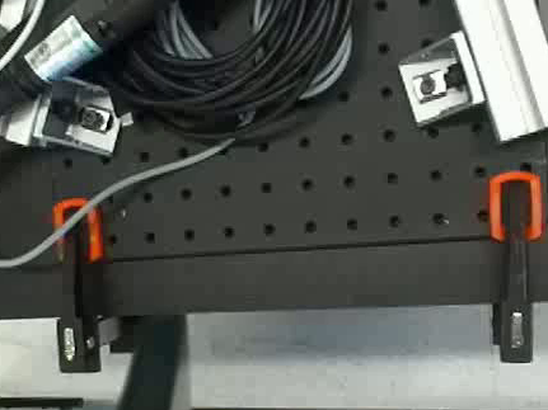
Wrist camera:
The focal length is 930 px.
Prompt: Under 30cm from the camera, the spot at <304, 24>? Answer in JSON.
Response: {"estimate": false}

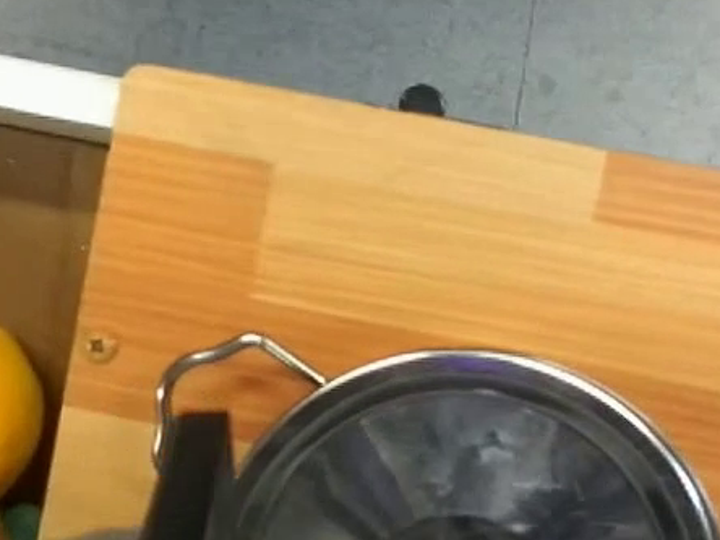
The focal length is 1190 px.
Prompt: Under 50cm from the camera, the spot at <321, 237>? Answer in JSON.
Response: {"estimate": true}

